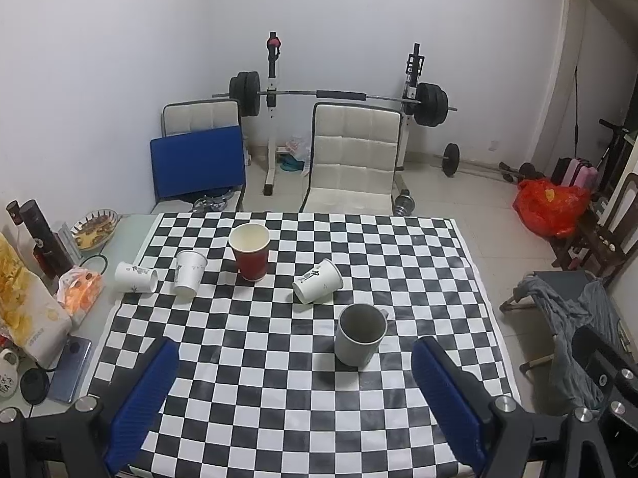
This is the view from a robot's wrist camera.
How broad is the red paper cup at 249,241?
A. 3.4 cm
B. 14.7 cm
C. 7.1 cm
C. 7.1 cm
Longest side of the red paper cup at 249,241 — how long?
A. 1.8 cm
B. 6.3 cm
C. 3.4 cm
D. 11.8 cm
D. 11.8 cm
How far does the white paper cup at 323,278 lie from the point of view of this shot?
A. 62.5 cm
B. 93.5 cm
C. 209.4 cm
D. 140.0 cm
A. 62.5 cm
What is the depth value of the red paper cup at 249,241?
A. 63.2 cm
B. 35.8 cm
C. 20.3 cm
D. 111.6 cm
A. 63.2 cm
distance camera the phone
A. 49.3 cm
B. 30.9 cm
A. 49.3 cm
